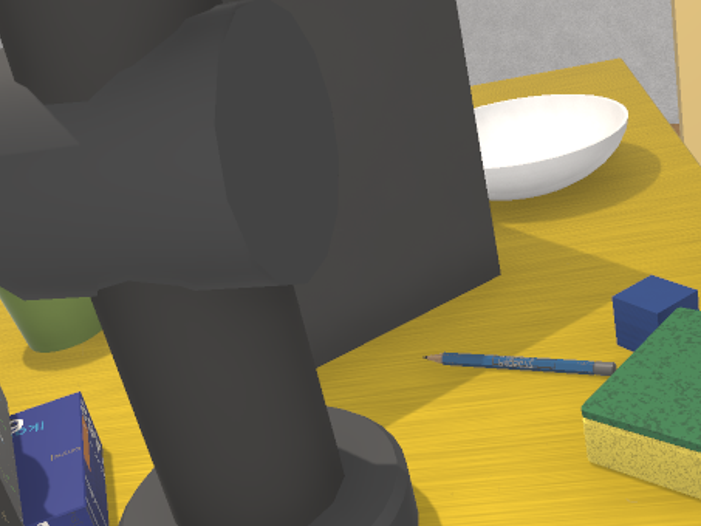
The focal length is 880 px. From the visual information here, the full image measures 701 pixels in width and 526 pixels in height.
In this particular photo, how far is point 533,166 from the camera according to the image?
0.657m

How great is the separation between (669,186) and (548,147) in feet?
0.451

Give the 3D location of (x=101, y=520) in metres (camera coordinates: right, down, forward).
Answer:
(-0.122, 0.126, 0.430)

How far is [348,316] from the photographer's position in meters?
0.550

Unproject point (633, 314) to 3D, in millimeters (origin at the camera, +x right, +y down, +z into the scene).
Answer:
(152, 28, 477)

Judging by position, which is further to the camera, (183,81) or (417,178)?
(417,178)

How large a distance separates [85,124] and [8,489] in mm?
196

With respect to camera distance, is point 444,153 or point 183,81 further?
point 444,153

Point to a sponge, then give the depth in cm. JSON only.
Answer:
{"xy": [698, 403], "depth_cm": 38.7}

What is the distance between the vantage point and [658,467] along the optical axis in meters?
0.385

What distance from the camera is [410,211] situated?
21.80 inches

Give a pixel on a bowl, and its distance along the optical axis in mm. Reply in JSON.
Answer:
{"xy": [547, 136], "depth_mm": 798}

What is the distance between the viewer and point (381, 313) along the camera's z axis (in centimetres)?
56.2

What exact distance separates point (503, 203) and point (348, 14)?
0.272m

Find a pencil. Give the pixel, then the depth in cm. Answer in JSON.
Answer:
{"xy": [525, 364], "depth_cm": 49.2}

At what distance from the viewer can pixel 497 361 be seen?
1.638 ft

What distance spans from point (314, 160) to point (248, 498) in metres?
0.136

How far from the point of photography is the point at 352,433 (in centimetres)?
41.6

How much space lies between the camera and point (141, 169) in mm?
276

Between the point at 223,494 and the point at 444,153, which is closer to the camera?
the point at 223,494
